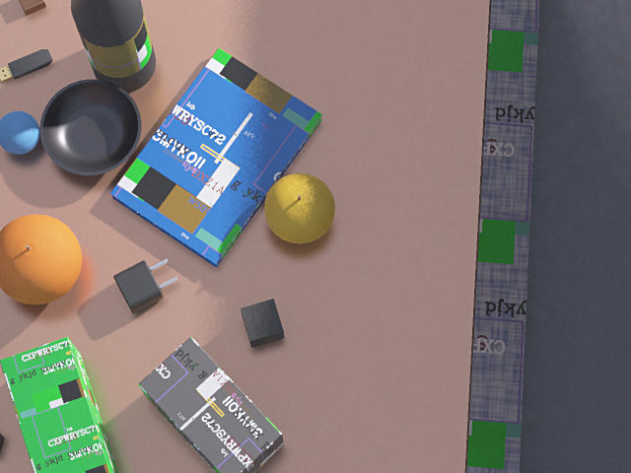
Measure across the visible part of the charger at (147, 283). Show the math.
True span ~ 3.9 cm
Edges: (137, 263), (157, 301)
Span in the image = sqrt((157 - 137)**2 + (301 - 263)**2) = 43 px
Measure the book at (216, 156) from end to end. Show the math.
True span ~ 17.3 cm
Edges: (163, 230), (270, 81)
Span in the image = sqrt((270 - 163)**2 + (230 - 81)**2) = 183 px
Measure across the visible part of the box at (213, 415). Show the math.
True span ~ 12.3 cm
Edges: (164, 361), (260, 466)
Span in the image = sqrt((260 - 164)**2 + (466 - 361)**2) = 142 px
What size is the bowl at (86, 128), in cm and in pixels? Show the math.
True span ~ 9.2 cm
Edges: (42, 143), (138, 111)
Span in the image = sqrt((138 - 42)**2 + (143 - 111)**2) = 101 px
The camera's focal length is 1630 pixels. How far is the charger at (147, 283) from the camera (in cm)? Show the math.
Distance from the camera = focal length * true span / span in the image = 1630 * 3.9 / 43 = 147.8 cm
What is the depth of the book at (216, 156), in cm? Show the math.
Distance from the camera = focal length * true span / span in the image = 1630 * 17.3 / 183 = 154.1 cm
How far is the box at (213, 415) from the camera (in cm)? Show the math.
Distance from the camera = focal length * true span / span in the image = 1630 * 12.3 / 142 = 141.2 cm
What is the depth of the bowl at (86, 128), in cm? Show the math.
Distance from the camera = focal length * true span / span in the image = 1630 * 9.2 / 101 = 148.5 cm
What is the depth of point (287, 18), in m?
1.54
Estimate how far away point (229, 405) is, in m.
1.37
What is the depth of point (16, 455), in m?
1.43
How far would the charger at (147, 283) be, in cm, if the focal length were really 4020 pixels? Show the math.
Distance from the camera = focal length * true span / span in the image = 4020 * 3.9 / 43 = 364.6 cm
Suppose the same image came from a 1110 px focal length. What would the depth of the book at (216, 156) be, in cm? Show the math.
Distance from the camera = focal length * true span / span in the image = 1110 * 17.3 / 183 = 104.9 cm
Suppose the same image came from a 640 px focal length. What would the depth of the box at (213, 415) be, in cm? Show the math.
Distance from the camera = focal length * true span / span in the image = 640 * 12.3 / 142 = 55.4 cm
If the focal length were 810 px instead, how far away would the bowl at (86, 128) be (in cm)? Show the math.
Distance from the camera = focal length * true span / span in the image = 810 * 9.2 / 101 = 73.8 cm
